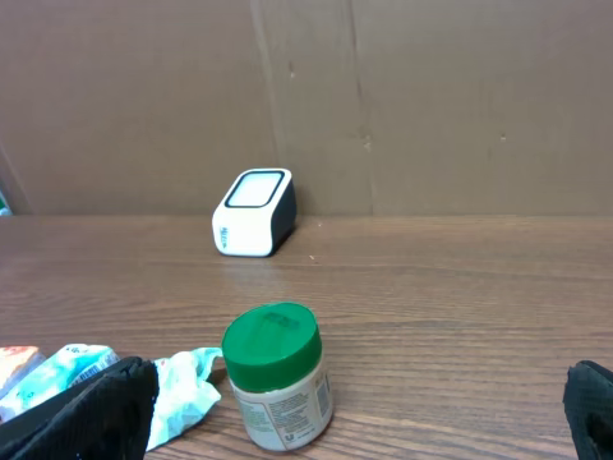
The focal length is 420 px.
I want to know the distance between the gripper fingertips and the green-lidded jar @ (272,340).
196 millimeters
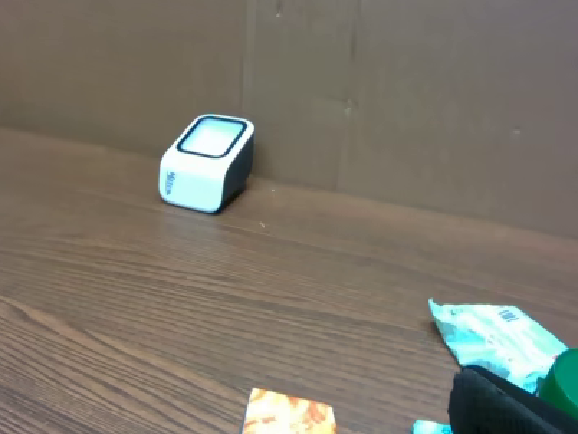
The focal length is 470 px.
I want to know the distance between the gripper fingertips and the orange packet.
196 millimeters
